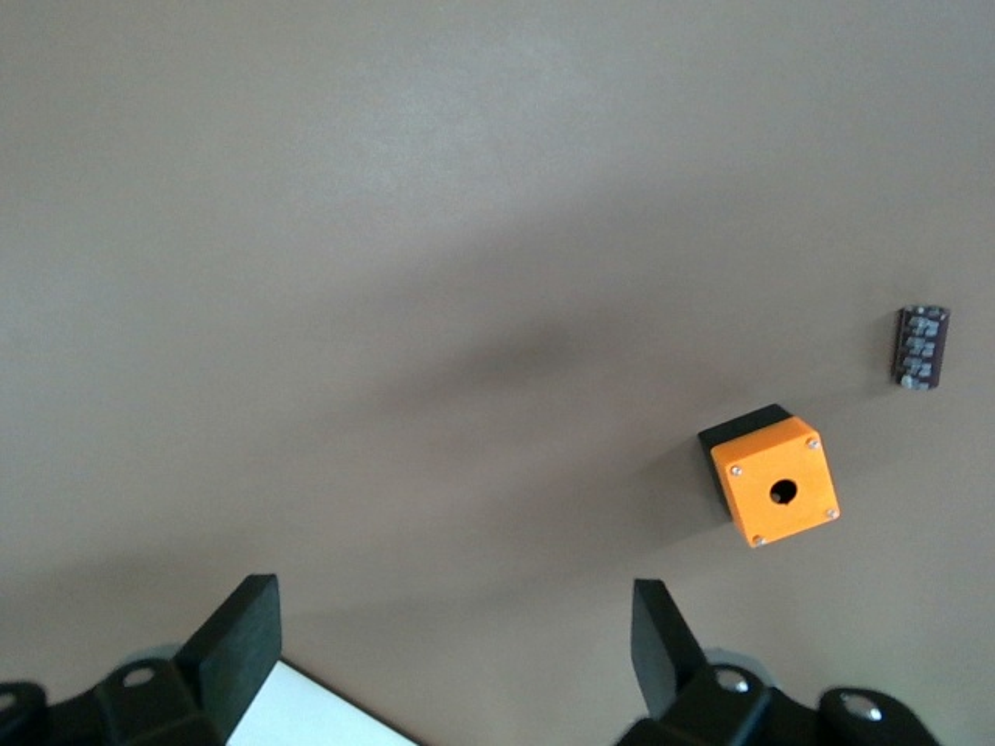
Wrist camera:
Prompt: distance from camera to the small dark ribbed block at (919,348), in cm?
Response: 46.2 centimetres

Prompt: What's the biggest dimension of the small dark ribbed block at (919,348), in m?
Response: 0.064 metres

